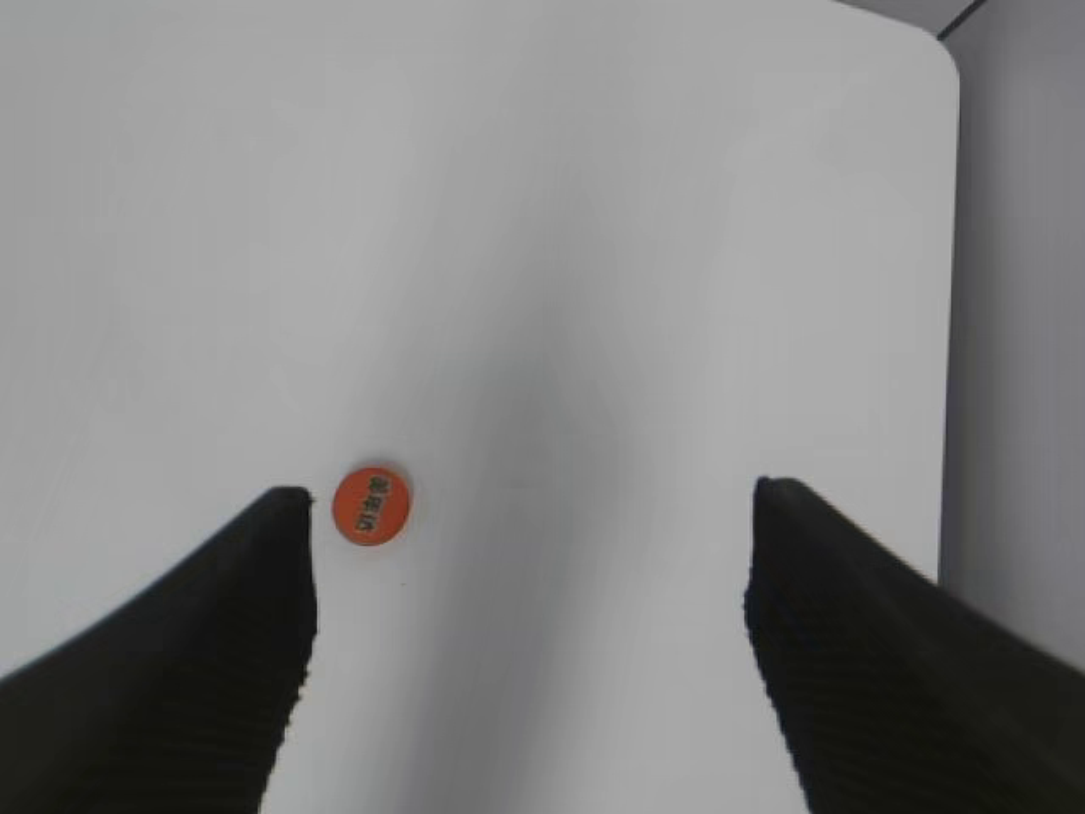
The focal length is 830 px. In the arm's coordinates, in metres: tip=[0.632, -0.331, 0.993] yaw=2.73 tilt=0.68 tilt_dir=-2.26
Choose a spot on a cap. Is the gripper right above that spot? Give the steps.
Cap: at (372, 502)
Where the gripper would land: (415, 560)
Error right in the picture ≈ -0.017 m
Error up in the picture ≈ 0.021 m
Picture right, in the arm's axes = (cos(yaw), sin(yaw)) = (cos(2.73), sin(2.73)) = (-0.916, 0.400)
Picture up, in the arm's axes = (-sin(yaw), cos(yaw)) = (-0.400, -0.916)
Move = error right × picture right + error up × picture up = -0.017 × (-0.916, 0.400) + 0.021 × (-0.400, -0.916) = (0.007, -0.026) m
Target = tip + move = (0.632, -0.331) + (0.007, -0.026) = (0.639, -0.357) m
Length of the move = √(0.007² + (-0.026)²) = 0.027 m
Lined up (within 0.02 m)? 0.027 ≥ 0.02, so no
